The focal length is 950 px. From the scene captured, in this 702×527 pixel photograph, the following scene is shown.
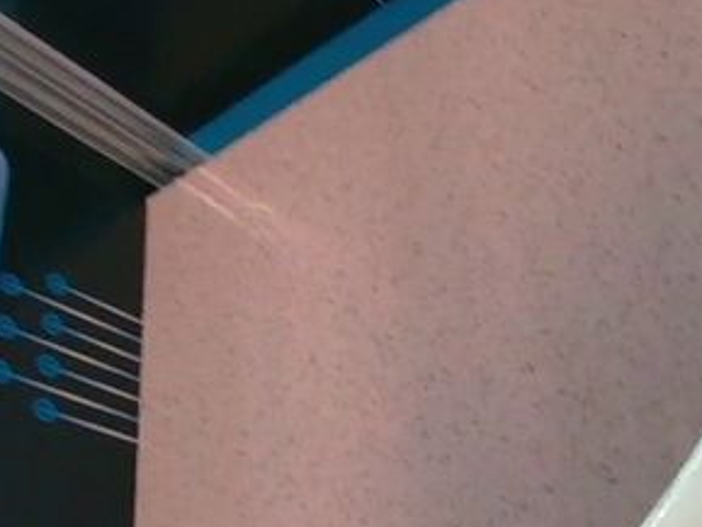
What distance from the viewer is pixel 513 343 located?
556 mm

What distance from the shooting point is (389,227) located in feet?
2.187

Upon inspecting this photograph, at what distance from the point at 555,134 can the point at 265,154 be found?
0.904 feet

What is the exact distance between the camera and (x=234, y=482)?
659 mm

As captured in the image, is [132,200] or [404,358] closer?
[404,358]

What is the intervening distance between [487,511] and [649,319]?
139 millimetres

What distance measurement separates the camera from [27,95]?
0.806 m

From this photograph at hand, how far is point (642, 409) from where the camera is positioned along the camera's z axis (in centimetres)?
48.6

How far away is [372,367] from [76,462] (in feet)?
0.796

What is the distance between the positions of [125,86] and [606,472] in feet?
1.822

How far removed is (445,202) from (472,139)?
1.87 inches

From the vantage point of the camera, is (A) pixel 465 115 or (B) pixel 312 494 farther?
(A) pixel 465 115

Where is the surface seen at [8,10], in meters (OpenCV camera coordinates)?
(-0.268, -0.195, 0.778)

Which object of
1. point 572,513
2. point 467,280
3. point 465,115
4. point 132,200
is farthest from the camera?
point 132,200

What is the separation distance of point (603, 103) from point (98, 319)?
42.8 cm

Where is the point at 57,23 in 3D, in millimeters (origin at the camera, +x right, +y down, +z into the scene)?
(-233, -189, 788)

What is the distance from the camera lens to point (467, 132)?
656mm

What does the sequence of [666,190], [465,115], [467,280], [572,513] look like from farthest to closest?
[465,115] > [467,280] > [666,190] > [572,513]

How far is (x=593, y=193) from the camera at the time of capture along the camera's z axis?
0.566 meters

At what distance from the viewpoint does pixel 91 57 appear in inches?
32.31

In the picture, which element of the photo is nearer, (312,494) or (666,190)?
(666,190)

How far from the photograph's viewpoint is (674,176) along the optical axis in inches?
21.04

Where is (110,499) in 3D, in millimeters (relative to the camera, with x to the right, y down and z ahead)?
(-181, 177, 703)
